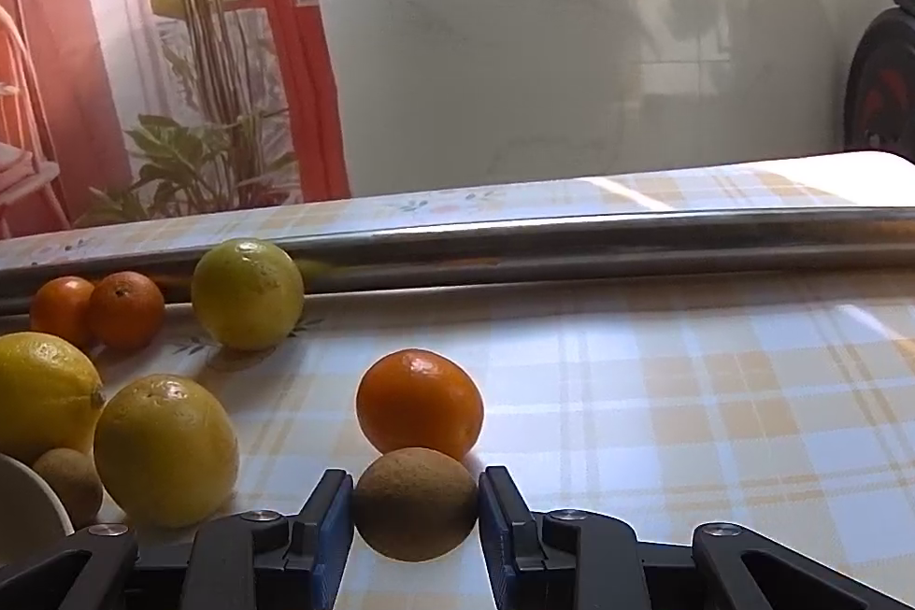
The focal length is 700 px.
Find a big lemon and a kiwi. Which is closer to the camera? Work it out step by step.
Big lemon: pixel (248, 285), depth ≈ 27.8 cm
Kiwi: pixel (413, 504), depth ≈ 13.1 cm
Compare the depths: 13.1 < 27.8
Answer: kiwi
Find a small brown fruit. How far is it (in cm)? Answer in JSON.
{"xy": [71, 475], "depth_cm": 20.5}
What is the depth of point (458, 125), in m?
1.377
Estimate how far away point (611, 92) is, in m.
1.313
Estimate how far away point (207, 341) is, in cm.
31.1
